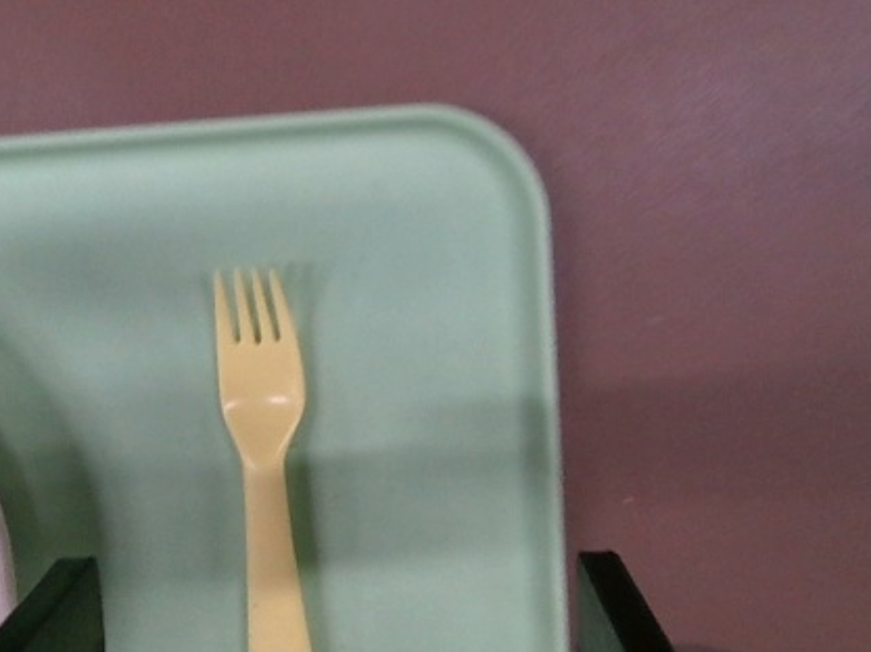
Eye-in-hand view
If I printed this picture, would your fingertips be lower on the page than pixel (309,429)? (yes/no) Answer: Yes
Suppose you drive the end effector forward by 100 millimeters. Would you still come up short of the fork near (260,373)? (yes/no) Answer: No
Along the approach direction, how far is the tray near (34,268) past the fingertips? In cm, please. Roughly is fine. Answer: 8 centimeters
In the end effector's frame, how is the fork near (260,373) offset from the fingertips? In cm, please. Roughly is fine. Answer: 3 centimeters left, 2 centimeters up and 8 centimeters forward
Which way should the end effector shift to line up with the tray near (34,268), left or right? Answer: Left
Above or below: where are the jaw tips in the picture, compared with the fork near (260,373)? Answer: Below
